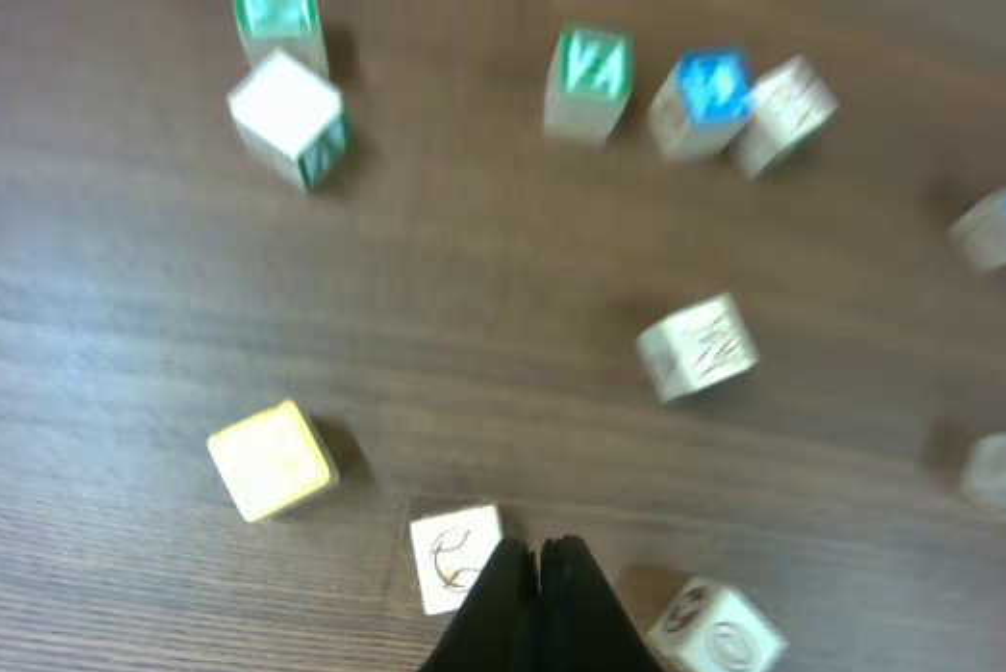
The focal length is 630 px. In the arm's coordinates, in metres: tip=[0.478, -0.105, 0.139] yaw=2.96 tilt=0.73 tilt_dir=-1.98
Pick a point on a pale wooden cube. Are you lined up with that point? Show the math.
Pale wooden cube: at (456, 538)
Where the gripper would land if it went straight down: (470, 536)
Gap right in the picture ≈ -0.005 m
Gap up in the picture ≈ 0.000 m
Picture right, in the arm's axes = (cos(yaw), sin(yaw)) = (cos(2.96), sin(2.96)) = (-0.984, 0.181)
Picture up, in the arm's axes = (-sin(yaw), cos(yaw)) = (-0.181, -0.984)
Move = gap right · picture right + gap up · picture up = -0.005 · (-0.984, 0.181) + 0.000 · (-0.181, -0.984) = (0.005, -0.001) m
New position = tip + move = (0.478, -0.105) + (0.005, -0.001) = (0.483, -0.106) m
Length of the move = √(0.005² + (-0.001)²) = 0.005 m
Lined up (within 0.02 m)? 0.005 < 0.02, so yes
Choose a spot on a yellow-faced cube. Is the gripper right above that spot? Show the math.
Yellow-faced cube: at (272, 461)
Where the gripper would land if it went straight down: (470, 536)
Gap right in the picture ≈ -0.066 m
Gap up in the picture ≈ 0.024 m
Picture right, in the arm's axes = (cos(yaw), sin(yaw)) = (cos(2.96), sin(2.96)) = (-0.984, 0.181)
Picture up, in the arm's axes = (-sin(yaw), cos(yaw)) = (-0.181, -0.984)
Move = gap right · picture right + gap up · picture up = -0.066 · (-0.984, 0.181) + 0.024 · (-0.181, -0.984) = (0.061, -0.036) m
New position = tip + move = (0.478, -0.105) + (0.061, -0.036) = (0.539, -0.141) m
Length of the move = √(0.061² + (-0.036)²) = 0.071 m
Lined up (within 0.02 m)? 0.071 ≥ 0.02, so no
